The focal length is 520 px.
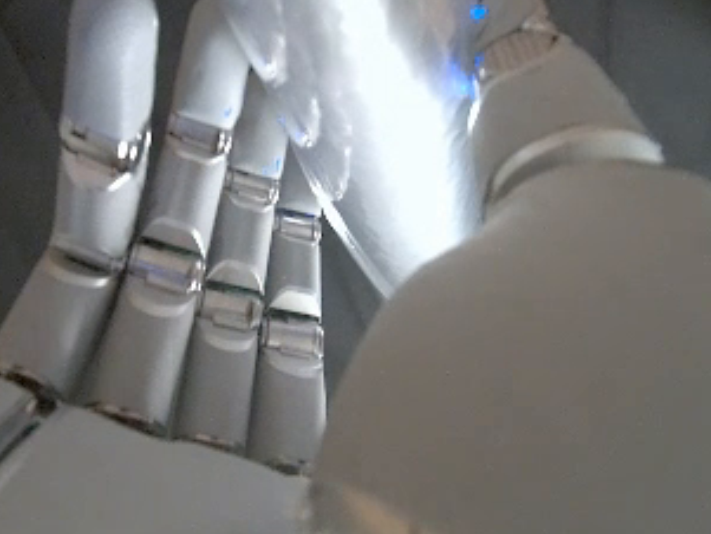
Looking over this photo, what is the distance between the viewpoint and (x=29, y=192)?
0.48 metres

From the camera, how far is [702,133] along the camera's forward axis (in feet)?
1.82

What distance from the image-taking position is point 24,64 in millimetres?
442

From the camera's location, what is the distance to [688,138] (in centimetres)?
55.4

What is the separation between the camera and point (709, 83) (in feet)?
1.76

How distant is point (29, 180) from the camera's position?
47.5cm

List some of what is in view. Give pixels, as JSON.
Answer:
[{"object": "shiny roll", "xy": [348, 53]}]

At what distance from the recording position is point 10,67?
0.44 metres
